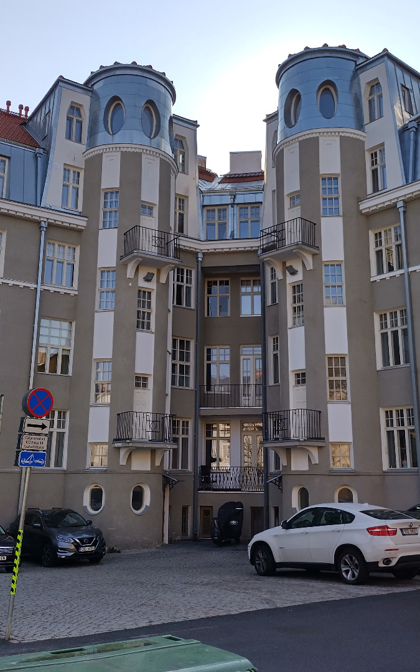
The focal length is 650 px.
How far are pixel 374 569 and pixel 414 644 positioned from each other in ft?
16.7

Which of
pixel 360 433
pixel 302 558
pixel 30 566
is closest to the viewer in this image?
pixel 302 558

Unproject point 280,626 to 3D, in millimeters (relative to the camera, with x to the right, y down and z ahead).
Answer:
(975, 4034, 9070)

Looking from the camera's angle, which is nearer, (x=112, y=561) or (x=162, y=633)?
(x=162, y=633)

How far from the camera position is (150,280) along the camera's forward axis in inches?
1017

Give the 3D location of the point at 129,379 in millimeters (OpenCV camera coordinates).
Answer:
(-3016, 1648, 24578)

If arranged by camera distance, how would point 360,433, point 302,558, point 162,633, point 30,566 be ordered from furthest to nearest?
point 360,433
point 30,566
point 302,558
point 162,633

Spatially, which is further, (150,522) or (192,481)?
(192,481)

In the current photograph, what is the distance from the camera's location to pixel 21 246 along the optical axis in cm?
2475

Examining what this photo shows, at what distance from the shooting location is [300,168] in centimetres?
2567

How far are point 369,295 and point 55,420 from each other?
12734mm

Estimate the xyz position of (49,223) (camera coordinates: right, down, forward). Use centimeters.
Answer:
(-625, -437, 2547)

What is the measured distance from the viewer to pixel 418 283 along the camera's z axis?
23.0 m

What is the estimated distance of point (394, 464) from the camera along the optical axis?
75.2 ft

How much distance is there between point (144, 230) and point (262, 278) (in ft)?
19.6

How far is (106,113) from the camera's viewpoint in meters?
27.0

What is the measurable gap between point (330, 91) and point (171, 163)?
710 centimetres

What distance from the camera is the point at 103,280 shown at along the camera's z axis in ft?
84.5

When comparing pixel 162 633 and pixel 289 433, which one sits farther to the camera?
pixel 289 433

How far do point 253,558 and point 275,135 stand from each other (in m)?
20.7

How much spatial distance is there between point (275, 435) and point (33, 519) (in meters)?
9.02

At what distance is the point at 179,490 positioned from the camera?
2786 centimetres

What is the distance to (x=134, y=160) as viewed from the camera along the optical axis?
86.8 feet
